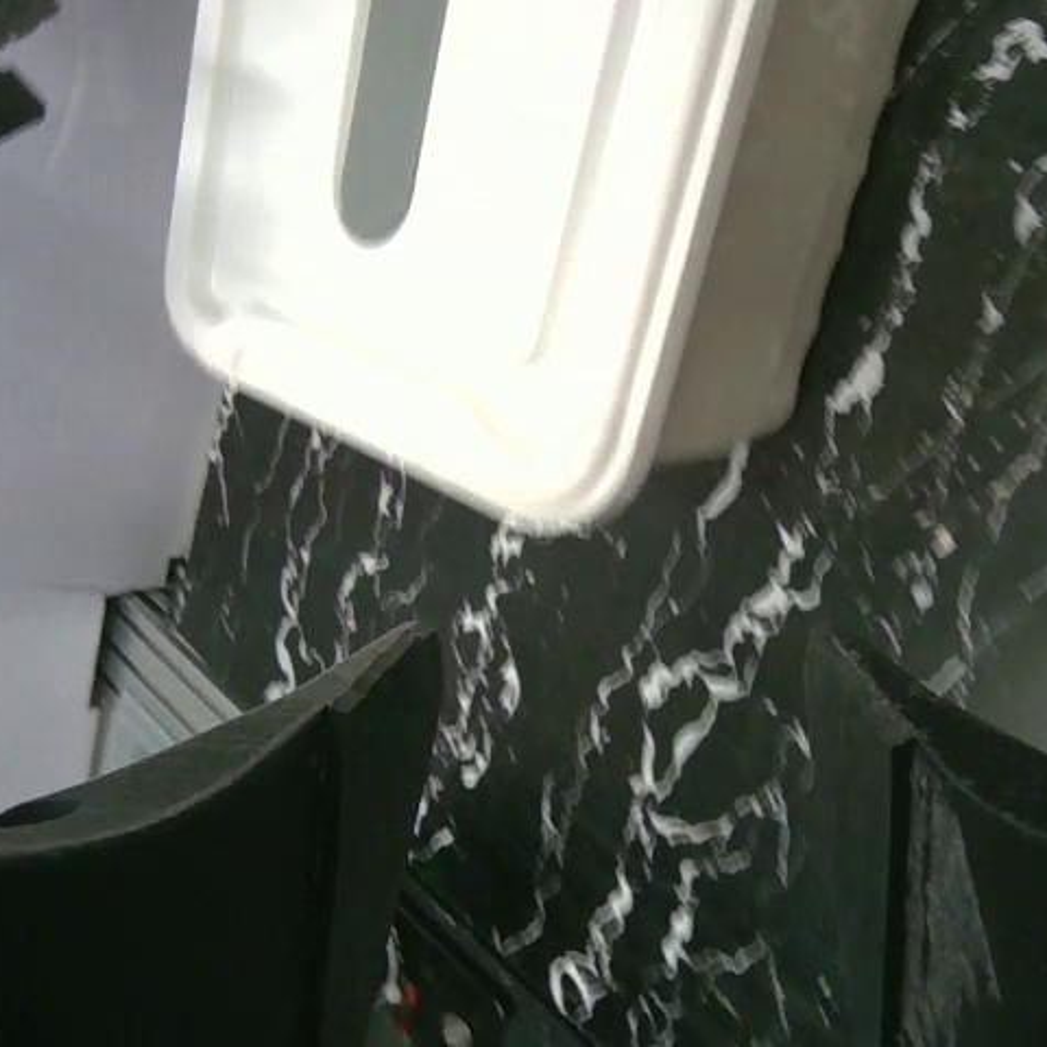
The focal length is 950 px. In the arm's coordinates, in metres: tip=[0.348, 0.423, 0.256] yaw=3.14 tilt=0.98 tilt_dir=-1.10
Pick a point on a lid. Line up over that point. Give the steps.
Lid: at (456, 162)
Spot straight below the gripper: (999, 559)
Error right in the image ≈ -0.103 m
Error up in the image ≈ 0.115 m
Image right, in the arm's axes = (cos(yaw), sin(yaw)) = (cos(3.14), sin(3.14)) = (-1.000, 0.002)
Image up, in the arm's axes = (-sin(yaw), cos(yaw)) = (-0.002, -1.000)
Move = error right × image right + error up × image up = -0.103 × (-1.000, 0.002) + 0.115 × (-0.002, -1.000) = (0.103, -0.115) m
Goal = tip + move = (0.348, 0.423) + (0.103, -0.115) = (0.451, 0.308) m
Distance to move = √(0.103² + (-0.115)²) = 0.154 m
Lined up already (within 0.02 m)? 0.154 ≥ 0.02, so no
